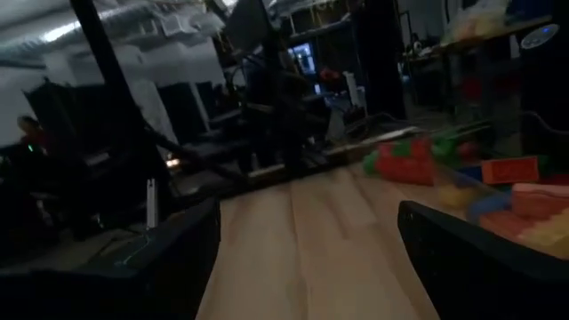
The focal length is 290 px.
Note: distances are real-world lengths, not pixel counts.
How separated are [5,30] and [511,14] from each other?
16.101ft

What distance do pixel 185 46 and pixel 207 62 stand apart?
347mm

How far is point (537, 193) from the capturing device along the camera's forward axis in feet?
1.07

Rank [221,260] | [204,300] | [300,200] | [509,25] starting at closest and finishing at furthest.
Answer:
[204,300], [221,260], [300,200], [509,25]

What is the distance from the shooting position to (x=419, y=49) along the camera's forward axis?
3.76m

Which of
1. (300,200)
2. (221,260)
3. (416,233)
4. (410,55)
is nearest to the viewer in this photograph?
(416,233)

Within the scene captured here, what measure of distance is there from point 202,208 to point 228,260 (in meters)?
0.40

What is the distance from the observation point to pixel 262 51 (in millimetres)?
654

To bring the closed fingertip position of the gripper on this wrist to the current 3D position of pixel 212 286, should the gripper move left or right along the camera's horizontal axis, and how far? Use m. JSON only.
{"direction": "left", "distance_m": 0.117}

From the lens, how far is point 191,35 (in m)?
3.89

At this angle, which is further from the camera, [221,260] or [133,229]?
[133,229]

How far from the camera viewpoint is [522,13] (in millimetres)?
1970

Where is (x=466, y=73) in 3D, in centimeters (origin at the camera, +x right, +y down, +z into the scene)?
(176.5, -85.6, 280.7)

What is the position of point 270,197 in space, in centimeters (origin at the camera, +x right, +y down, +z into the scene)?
(-3.6, 8.4, 64.7)

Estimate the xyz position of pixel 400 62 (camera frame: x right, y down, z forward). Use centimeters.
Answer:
(146.7, -126.0, 369.8)

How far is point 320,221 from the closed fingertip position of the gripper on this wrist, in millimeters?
402

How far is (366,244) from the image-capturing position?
40.7cm

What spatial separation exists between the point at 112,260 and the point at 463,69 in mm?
3424

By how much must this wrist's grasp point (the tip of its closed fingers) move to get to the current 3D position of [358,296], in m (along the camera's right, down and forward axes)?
(0.071, 0.136, 0.216)

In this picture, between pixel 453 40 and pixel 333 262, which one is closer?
pixel 333 262

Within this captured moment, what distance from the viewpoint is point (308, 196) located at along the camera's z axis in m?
0.60

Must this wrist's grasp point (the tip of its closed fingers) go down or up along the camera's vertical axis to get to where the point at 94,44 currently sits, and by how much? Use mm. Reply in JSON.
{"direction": "up", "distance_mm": 294}

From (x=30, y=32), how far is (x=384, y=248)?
452.5cm

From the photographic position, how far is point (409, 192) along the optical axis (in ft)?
1.67

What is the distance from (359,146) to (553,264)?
2.366 ft

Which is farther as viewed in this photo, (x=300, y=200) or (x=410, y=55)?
(x=410, y=55)

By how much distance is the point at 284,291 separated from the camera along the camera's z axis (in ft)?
1.20
